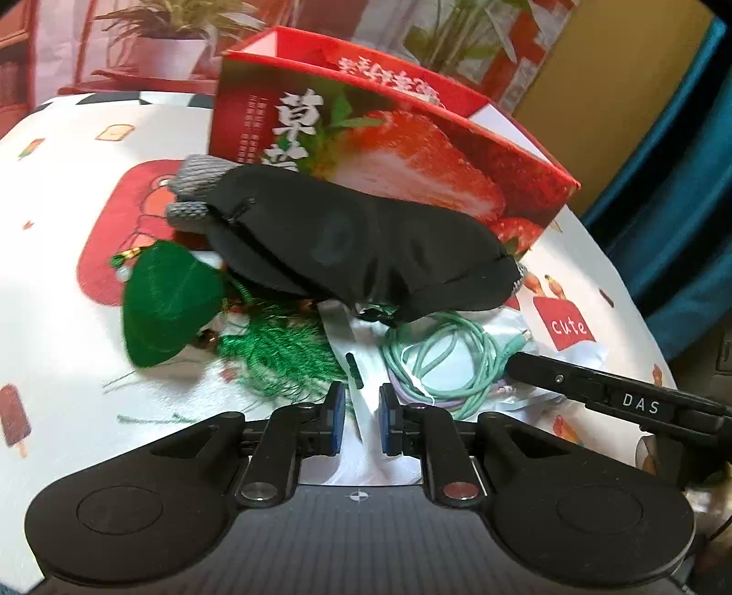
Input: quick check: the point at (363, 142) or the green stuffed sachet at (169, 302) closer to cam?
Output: green stuffed sachet at (169, 302)
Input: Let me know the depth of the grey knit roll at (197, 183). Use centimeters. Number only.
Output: 19.9
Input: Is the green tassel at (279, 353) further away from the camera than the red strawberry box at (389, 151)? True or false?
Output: False.
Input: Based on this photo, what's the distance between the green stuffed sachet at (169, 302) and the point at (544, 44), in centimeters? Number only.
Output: 82.2
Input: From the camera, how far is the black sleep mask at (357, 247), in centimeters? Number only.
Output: 21.4
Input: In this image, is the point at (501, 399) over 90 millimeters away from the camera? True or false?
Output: True.
